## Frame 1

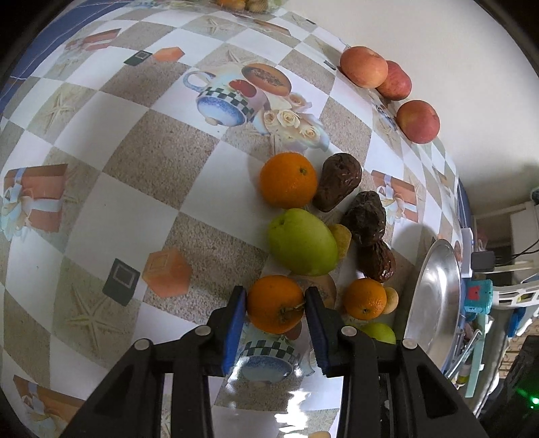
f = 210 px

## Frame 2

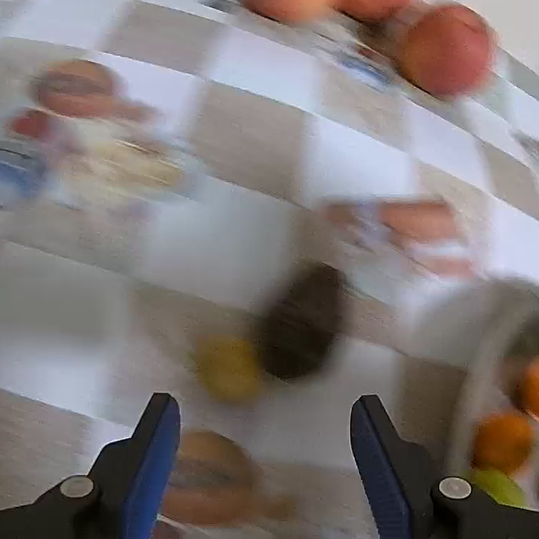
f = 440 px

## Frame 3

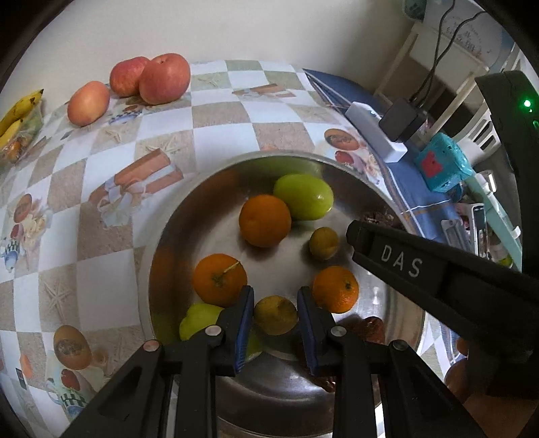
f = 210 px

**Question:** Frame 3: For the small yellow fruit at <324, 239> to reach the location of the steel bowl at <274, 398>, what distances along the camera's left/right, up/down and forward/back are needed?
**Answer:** 0.038 m left, then 0.116 m down, then 0.037 m back

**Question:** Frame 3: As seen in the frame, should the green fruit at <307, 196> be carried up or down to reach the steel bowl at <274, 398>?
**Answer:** Down

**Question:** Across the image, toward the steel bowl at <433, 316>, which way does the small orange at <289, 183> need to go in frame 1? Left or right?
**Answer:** Right

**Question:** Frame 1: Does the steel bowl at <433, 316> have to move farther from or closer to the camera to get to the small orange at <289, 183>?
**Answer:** Closer

